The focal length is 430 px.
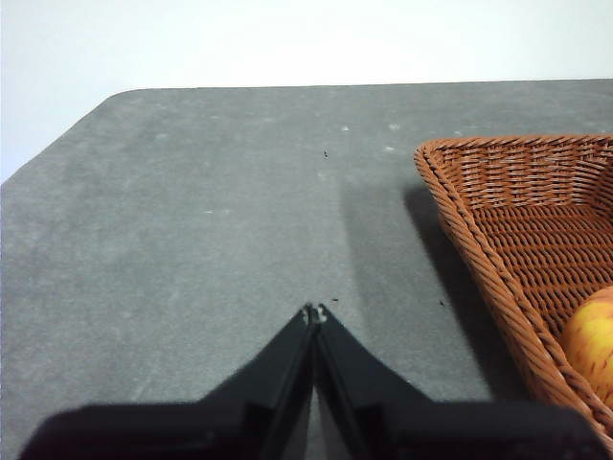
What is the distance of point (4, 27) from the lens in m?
0.662

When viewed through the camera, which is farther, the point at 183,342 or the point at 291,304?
the point at 291,304

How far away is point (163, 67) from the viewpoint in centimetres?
70.8

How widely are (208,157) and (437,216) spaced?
0.876 ft

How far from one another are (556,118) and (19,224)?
641 millimetres

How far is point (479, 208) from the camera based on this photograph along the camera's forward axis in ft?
1.251

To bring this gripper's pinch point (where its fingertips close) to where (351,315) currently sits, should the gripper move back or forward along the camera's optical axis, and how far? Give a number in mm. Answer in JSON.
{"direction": "forward", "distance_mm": 158}

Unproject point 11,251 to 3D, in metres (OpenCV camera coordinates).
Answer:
(-0.246, 0.017, 0.356)

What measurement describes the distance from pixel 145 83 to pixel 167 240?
0.460 metres

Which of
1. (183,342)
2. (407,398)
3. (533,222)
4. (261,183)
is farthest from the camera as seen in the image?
(261,183)

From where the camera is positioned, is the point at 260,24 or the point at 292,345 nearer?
the point at 292,345

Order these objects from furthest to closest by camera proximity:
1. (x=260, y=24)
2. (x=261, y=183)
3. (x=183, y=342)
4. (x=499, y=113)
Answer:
(x=260, y=24) → (x=499, y=113) → (x=261, y=183) → (x=183, y=342)

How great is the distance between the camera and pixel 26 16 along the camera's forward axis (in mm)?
657

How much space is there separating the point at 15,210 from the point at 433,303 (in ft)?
1.263

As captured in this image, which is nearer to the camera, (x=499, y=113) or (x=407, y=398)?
(x=407, y=398)

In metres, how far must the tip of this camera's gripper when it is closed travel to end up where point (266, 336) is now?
0.152

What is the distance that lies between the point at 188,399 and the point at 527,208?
12.25 inches

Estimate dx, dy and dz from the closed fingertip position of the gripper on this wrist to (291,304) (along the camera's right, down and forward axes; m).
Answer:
(-0.015, 0.024, 0.167)

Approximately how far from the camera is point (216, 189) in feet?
1.442

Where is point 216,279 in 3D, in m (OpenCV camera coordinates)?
(-0.072, 0.036, 0.324)

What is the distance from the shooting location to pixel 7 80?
0.705 meters

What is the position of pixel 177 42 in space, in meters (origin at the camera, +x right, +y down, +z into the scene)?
(-0.214, -0.296, 0.689)

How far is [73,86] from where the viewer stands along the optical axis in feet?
2.354

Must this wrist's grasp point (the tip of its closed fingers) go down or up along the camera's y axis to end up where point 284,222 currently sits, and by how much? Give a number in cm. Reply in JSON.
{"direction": "up", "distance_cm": 3.4}

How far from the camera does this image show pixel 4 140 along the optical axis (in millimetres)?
758

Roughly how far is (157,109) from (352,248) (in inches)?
17.41

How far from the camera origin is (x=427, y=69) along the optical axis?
728mm
